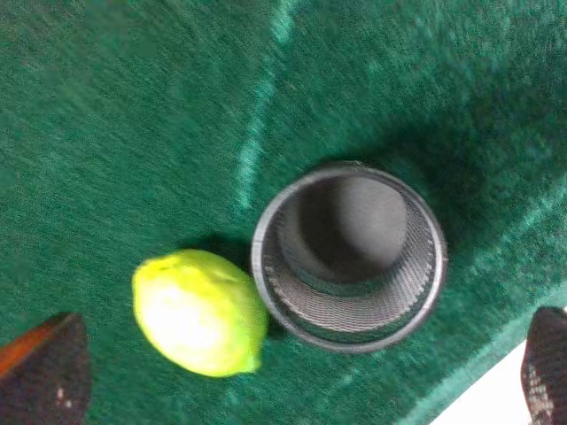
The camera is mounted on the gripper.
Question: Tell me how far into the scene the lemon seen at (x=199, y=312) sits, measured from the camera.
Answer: That's 30.6 centimetres.

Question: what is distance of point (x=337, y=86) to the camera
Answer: Close to 32.8 centimetres.

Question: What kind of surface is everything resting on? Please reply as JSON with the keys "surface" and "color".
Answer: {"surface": "soft, plush-looking fabric", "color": "green"}

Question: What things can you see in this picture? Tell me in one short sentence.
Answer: I can see a dark mesh cup, a yellow-green lemon, and parts of the gripper at the edges.

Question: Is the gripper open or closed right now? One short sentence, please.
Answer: The gripper is open, with its fingers far apart at the left and right edges.

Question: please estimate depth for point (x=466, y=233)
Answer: Its depth is about 34.0 centimetres.

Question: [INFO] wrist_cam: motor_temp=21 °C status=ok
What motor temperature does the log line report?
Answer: 21 °C

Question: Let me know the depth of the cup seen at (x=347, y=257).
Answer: Approximately 34.2 centimetres.

